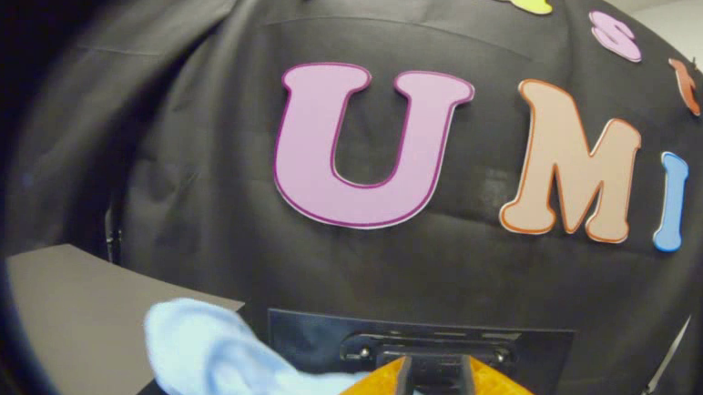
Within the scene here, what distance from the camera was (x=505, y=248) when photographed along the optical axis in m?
0.427

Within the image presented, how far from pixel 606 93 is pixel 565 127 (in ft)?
0.646

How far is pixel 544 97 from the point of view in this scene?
40.1 centimetres

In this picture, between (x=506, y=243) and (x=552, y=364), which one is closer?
(x=552, y=364)

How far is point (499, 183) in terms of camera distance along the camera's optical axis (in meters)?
0.421

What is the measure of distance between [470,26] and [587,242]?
0.522 meters

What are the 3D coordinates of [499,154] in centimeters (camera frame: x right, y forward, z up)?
(22.3, 42.1, 8.4)

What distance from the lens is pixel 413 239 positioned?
0.448m

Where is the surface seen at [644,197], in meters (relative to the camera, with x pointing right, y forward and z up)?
(0.594, 0.402, 0.031)

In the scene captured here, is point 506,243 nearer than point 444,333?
No

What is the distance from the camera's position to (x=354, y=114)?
1.524 feet

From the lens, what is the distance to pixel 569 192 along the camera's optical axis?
400 millimetres

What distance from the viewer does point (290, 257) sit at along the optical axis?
19.19 inches

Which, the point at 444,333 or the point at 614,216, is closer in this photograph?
the point at 444,333

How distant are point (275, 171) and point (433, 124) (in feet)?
0.867

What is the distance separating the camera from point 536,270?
420 mm

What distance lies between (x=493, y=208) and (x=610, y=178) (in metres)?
0.260

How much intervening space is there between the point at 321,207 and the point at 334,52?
30.7 cm

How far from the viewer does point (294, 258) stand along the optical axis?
1.596ft

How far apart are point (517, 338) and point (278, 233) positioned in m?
0.398

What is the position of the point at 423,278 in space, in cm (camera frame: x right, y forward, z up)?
(11.2, 44.7, -14.8)
